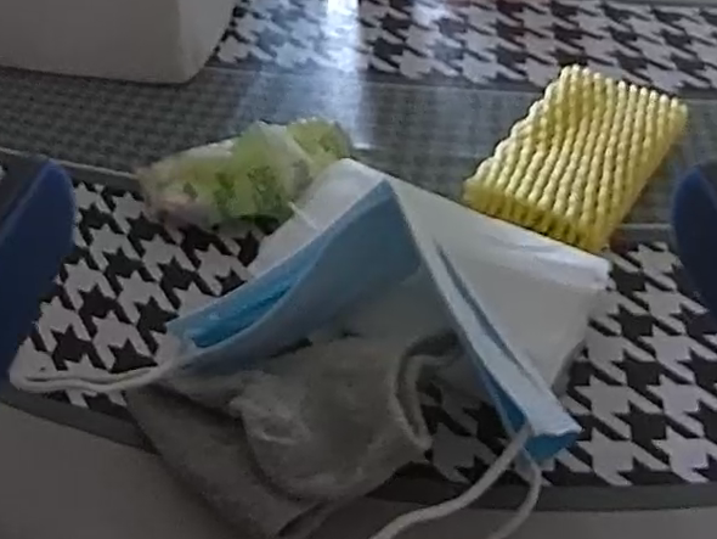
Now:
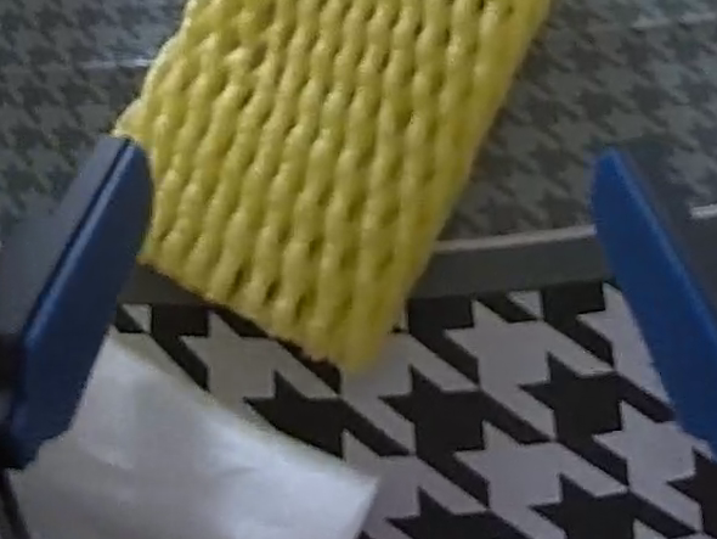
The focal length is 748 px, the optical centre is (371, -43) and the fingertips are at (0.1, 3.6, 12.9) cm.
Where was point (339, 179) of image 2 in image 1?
[588, 184]
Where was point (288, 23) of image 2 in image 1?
[561, 139]
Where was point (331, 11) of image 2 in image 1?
[579, 137]
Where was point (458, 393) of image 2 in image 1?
[633, 272]
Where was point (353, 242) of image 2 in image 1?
[593, 215]
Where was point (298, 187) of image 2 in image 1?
[568, 194]
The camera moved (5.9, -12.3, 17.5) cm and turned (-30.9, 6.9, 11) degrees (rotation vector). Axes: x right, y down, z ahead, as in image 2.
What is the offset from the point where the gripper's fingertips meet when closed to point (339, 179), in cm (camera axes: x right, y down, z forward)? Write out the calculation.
Same point in image 1: (588, 184)
Lens distortion: large, but it has little effect on this depth
Without the rotation = (588, 184) rotated by (30.9, -6.9, -11) degrees = (491, -265)
Disparity in y = -265 − 179 = -444 px
Pixels from centre = -265 − (-43) = -222 px
Depth = (focal length × move down − pixels from centre × move ahead) ÷ disparity = (748 × (-12.3) − (-222) × 17.5) ÷ (-444) = (-9200.4 − (-3885)) ÷ (-444) = -5315.4 ÷ (-444) = 12.0 cm
Right of the camera = (x − centre x) × depth ÷ focal length = (339 − 371) × 12.0 ÷ 748 = -0.5 cm
Down from the camera = (y − centre y) × depth ÷ focal length = (179 − (-43)) × 12.0 ÷ 748 = 3.6 cm
From the fingertips = (right, down, depth) − fingertips = (-0.5, 3.6, 12.0) − (0.1, 3.6, 12.9) = (-0.6, 0.0, -0.9) cm
Is that point where the fingertips would close? yes
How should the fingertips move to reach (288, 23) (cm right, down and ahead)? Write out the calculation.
Same point in image 1: (561, 139)
Lens distortion: small
Without the rotation = (561, 139) rotated by (30.9, -6.9, -11) degrees = (461, -304)
Disparity in y = -304 − 23 = -327 px
Pixels from centre = -304 − (-43) = -261 px
Depth = (focal length × move down − pixels from centre × move ahead) ÷ disparity = (748 × (-12.3) − (-261) × 17.5) ÷ (-327) = (-9200.4 − (-4567.5)) ÷ (-327) = -4632.9 ÷ (-327) = 14.2 cm
Right of the camera = (x − centre x) × depth ÷ focal length = (288 − 371) × 14.2 ÷ 748 = -1.6 cm
Down from the camera = (y − centre y) × depth ÷ focal length = (23 − (-43)) × 14.2 ÷ 748 = 1.3 cm
From the fingertips = (right, down, depth) − fingertips = (-1.6, 1.3, 14.2) − (0.1, 3.6, 12.9) = (-1.7, -2.3, 1.3) cm
Is that point where the fingertips would close? no
